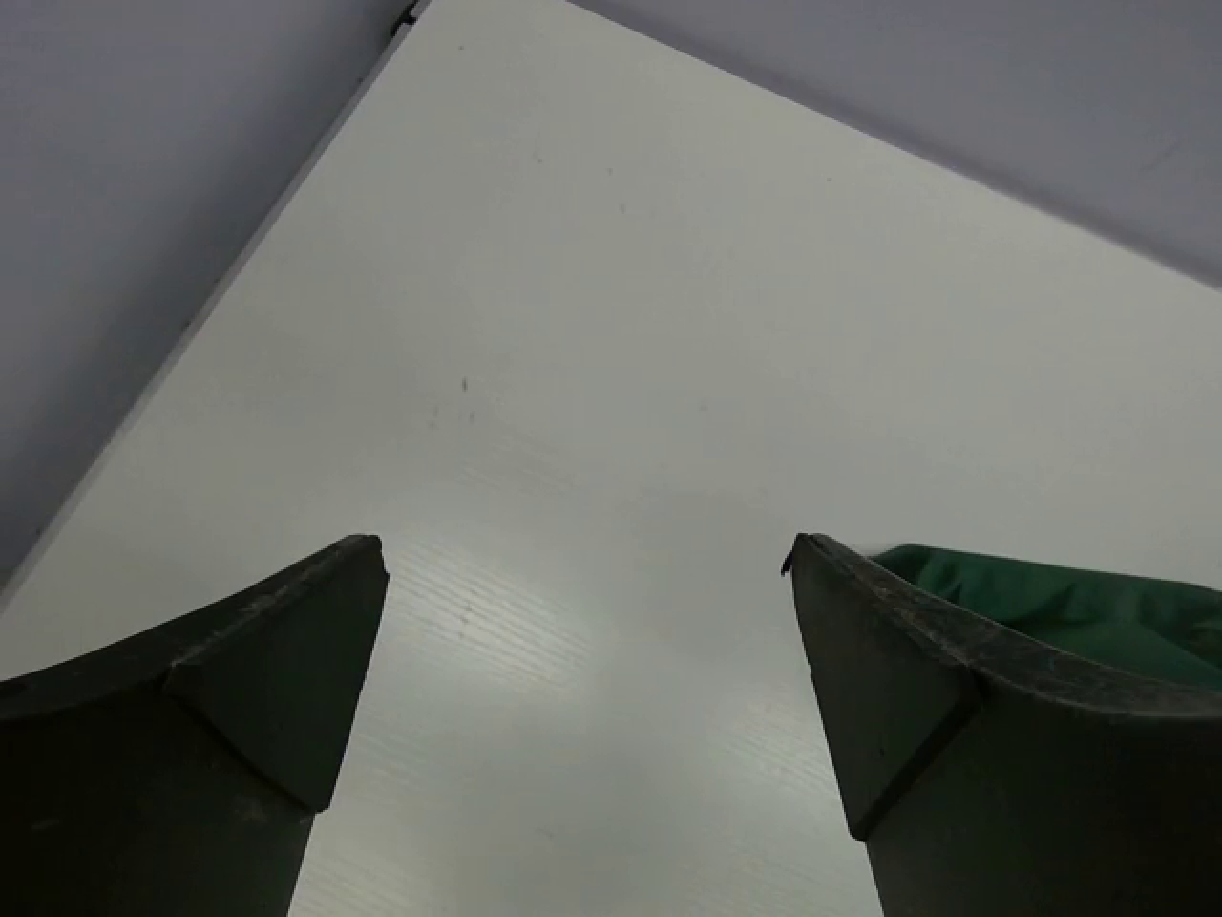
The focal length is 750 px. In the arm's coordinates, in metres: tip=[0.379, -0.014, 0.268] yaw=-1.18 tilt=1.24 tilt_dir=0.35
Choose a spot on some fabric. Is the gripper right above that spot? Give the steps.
Fabric: pixel (1156, 629)
Spot straight below the gripper: (547, 666)
Offset right in the image ≈ 0.347 m
Offset up in the image ≈ 0.021 m
Image right, in the arm's axes = (cos(yaw), sin(yaw)) = (cos(-1.18), sin(-1.18)) = (0.381, -0.925)
Image up, in the arm's axes = (-sin(yaw), cos(yaw)) = (0.925, 0.381)
Move = offset right * image right + offset up * image up = 0.347 * (0.381, -0.925) + 0.021 * (0.925, 0.381) = (0.152, -0.313) m
New position = tip + move = (0.379, -0.014) + (0.152, -0.313) = (0.531, -0.327) m
Distance to move = sqrt(0.152^2 + (-0.313)^2) = 0.348 m
Lined up (within 0.02 m)? 0.348 >= 0.02, so no
